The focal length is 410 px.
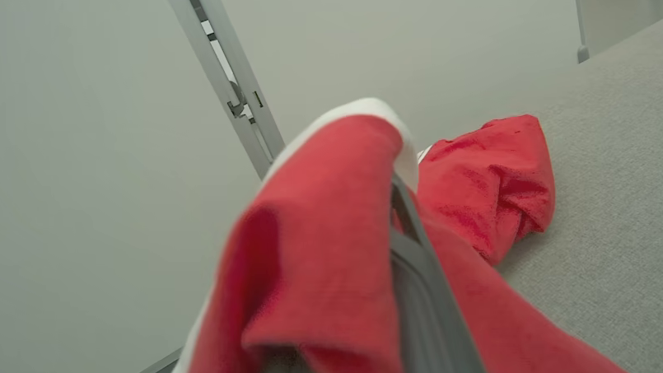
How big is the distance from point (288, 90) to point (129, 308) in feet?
1.744

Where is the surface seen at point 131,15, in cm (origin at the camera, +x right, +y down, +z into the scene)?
(-34.8, -29.8, 69.4)

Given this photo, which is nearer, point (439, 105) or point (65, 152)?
point (65, 152)

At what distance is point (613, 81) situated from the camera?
528mm

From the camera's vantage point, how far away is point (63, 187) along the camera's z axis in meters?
0.734

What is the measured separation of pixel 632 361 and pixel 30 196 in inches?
33.57

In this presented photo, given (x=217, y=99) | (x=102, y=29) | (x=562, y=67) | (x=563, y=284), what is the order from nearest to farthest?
1. (x=563, y=284)
2. (x=102, y=29)
3. (x=217, y=99)
4. (x=562, y=67)

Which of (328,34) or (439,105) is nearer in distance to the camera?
(328,34)

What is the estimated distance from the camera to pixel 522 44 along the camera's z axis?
1016 millimetres

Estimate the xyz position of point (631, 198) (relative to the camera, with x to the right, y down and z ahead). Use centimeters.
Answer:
(26.3, 1.1, 33.7)

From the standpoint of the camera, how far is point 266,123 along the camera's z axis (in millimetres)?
835

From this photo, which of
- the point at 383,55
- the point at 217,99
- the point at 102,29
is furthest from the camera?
the point at 383,55

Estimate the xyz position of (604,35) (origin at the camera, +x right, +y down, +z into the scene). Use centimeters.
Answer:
(131.1, -71.8, 177.9)

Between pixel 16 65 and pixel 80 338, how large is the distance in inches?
20.16

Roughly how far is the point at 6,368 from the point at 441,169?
2.890ft

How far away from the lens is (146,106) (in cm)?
74.6

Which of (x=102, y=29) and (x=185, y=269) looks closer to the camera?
(x=102, y=29)

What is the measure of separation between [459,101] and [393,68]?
212 mm

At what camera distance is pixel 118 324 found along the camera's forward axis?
83.6 cm

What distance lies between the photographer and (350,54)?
0.854m

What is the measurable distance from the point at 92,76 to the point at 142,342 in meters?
0.530

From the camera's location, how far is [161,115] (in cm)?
75.9

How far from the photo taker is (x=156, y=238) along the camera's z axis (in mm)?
817
